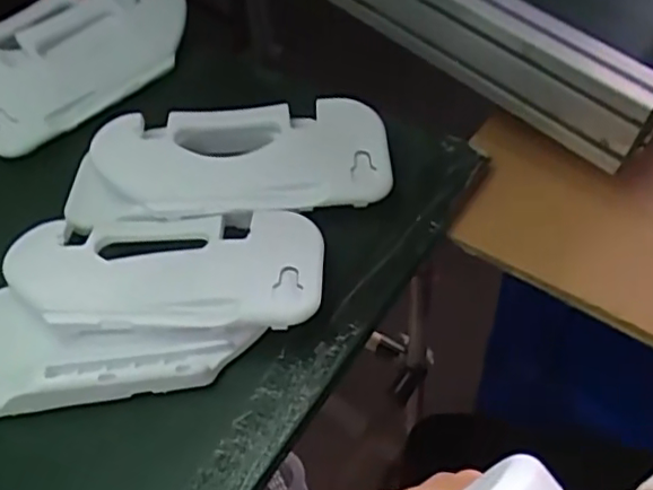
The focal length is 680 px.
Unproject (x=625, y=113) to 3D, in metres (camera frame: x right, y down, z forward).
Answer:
(0.280, -0.124, 0.635)

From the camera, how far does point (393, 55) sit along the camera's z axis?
837mm

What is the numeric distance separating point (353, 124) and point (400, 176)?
6.9cm

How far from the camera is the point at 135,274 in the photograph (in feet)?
1.82

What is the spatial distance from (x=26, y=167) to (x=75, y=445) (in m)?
0.34

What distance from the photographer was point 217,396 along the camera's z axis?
1.719 feet

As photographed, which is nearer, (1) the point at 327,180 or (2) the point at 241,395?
(2) the point at 241,395

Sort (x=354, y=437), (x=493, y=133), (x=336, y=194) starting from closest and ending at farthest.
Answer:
(x=336, y=194) → (x=493, y=133) → (x=354, y=437)

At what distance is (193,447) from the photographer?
49.9 cm

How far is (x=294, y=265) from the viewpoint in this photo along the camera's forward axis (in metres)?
0.55

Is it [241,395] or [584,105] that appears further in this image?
[584,105]

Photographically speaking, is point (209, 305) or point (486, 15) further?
point (486, 15)

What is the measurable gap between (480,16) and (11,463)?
59.2cm

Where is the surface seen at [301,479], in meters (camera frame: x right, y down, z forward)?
(-0.039, 0.356, 1.026)

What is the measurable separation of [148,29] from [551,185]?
1.623ft

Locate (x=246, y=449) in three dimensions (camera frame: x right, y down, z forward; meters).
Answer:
(-0.058, 0.150, 0.496)

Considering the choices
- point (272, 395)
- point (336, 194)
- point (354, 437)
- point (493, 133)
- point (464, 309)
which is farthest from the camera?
point (354, 437)

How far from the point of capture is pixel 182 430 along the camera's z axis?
507 millimetres

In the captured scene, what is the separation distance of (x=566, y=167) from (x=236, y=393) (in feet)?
1.31

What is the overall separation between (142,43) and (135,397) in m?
0.46

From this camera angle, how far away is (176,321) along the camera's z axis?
0.53 meters

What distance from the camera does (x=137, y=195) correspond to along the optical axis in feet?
2.04

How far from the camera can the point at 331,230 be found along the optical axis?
60.1cm
